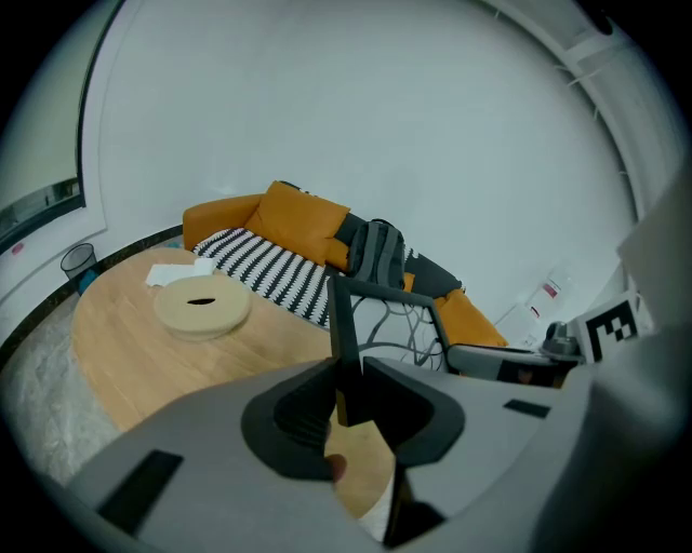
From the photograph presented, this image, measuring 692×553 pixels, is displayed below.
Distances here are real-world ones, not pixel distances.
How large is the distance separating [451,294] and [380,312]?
1.11 metres

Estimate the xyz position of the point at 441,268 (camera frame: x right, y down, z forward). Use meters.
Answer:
(0.676, -0.068, 1.064)

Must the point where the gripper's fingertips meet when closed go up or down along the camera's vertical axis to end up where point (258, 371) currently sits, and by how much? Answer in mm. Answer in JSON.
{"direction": "down", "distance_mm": 165}

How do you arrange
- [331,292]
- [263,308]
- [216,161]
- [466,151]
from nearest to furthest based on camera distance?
[331,292], [263,308], [466,151], [216,161]

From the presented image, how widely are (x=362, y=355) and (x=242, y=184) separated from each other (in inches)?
57.19

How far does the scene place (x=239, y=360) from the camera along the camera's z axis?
32.1 cm

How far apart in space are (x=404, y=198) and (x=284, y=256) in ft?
2.60

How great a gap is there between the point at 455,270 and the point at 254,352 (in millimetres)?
1275

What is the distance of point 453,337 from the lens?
0.78 m

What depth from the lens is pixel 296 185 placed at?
1.00 meters

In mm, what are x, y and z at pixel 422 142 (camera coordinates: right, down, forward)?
(445, -802, 744)

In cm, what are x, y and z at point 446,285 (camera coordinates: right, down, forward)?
(70.6, 5.6, 105.5)

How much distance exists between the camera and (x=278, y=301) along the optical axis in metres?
0.62

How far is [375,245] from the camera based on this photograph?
3.009 ft

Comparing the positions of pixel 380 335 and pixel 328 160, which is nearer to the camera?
pixel 380 335

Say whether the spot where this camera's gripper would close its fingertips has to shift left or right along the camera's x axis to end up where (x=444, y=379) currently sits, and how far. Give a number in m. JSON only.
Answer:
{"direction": "right", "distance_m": 0.043}

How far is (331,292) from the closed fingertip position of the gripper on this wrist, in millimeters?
50

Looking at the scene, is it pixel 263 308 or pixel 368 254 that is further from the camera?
pixel 368 254

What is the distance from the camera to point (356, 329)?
0.408 feet

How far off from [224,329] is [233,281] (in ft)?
0.45

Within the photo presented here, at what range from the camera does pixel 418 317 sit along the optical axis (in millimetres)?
154

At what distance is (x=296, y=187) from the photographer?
3.233 feet

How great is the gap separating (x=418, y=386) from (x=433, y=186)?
1.12 meters

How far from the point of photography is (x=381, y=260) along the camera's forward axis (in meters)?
0.90

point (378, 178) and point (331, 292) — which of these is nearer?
point (331, 292)

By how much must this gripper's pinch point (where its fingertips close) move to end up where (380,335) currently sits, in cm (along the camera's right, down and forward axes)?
(2.0, -0.5, 2.0)

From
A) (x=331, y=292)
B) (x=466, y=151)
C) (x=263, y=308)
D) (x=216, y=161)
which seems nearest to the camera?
(x=331, y=292)
